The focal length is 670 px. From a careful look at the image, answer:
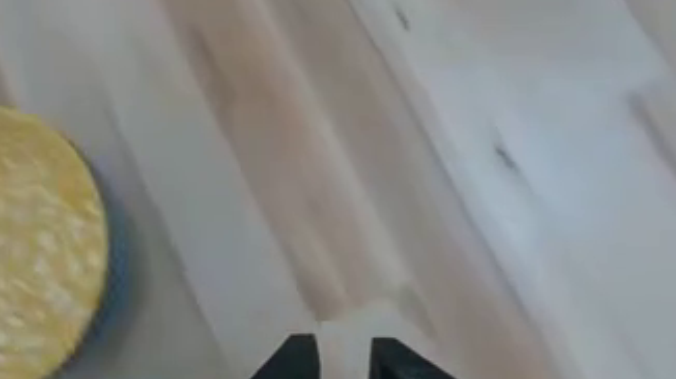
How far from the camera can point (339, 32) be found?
12.38 inches

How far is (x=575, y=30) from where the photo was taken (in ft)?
0.991

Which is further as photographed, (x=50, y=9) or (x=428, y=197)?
(x=50, y=9)

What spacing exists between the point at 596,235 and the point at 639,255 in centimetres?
1.8

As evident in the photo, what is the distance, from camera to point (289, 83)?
0.312m

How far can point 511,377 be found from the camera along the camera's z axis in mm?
277

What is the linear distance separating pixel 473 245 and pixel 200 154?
129 mm

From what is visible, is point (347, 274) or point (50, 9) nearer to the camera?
point (347, 274)

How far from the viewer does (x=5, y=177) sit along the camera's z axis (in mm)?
286

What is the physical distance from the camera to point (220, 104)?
0.314m

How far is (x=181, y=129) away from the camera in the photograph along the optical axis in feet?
1.031

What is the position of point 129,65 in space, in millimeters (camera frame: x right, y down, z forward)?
(-101, -59, 324)

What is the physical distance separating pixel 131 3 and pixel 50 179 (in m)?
0.100

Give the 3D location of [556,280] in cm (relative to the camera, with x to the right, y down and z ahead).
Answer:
(8.9, 3.8, 28.2)

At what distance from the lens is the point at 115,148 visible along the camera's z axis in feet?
1.038

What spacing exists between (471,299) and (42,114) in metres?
0.220

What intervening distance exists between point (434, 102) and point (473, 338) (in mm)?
103

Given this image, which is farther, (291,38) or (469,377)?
(291,38)

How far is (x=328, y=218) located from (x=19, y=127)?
13.3 centimetres

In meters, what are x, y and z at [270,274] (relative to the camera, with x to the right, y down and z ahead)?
(-0.030, 0.038, 0.296)

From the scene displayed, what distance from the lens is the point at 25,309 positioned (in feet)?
0.908
